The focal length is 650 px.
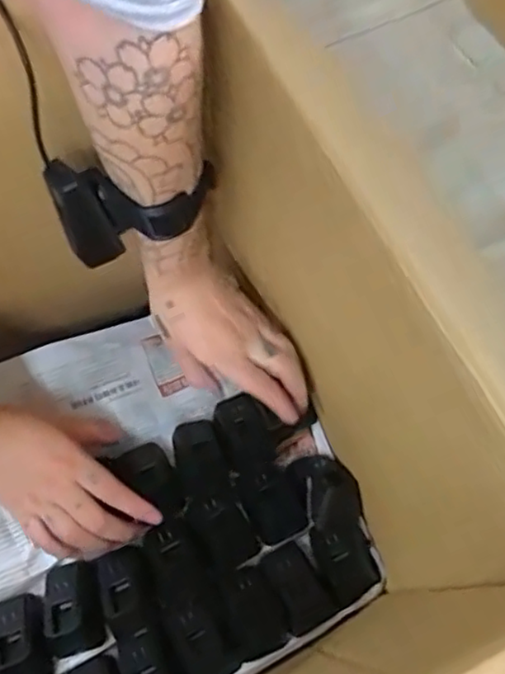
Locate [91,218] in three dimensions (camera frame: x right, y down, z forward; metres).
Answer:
(-0.103, -0.076, 0.415)

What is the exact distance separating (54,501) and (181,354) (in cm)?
14.7

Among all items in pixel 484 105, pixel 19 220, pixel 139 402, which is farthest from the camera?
pixel 484 105

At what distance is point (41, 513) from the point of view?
49.8 cm

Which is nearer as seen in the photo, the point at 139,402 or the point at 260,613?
the point at 260,613

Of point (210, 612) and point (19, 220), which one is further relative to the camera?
point (210, 612)

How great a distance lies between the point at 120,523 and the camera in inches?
19.71

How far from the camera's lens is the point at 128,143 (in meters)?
0.353

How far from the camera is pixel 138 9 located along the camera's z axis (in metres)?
0.283

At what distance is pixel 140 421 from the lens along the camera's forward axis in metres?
0.588

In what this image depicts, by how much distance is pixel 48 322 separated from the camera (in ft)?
1.957

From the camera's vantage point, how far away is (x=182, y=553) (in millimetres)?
542

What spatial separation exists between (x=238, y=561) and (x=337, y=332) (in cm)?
21.0

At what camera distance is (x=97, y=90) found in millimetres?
328

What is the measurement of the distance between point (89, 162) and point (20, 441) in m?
0.220

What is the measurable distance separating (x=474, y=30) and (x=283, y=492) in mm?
1329

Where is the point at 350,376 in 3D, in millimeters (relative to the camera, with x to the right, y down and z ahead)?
(74, 30, 498)

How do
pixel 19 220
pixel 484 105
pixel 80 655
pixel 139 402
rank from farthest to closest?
1. pixel 484 105
2. pixel 139 402
3. pixel 80 655
4. pixel 19 220

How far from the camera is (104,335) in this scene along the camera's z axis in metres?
0.600

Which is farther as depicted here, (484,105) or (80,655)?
(484,105)

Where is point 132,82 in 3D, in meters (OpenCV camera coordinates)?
(-0.059, -0.124, 0.316)

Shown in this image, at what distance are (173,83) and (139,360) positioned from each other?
32.6 cm

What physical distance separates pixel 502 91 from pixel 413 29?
0.313 meters
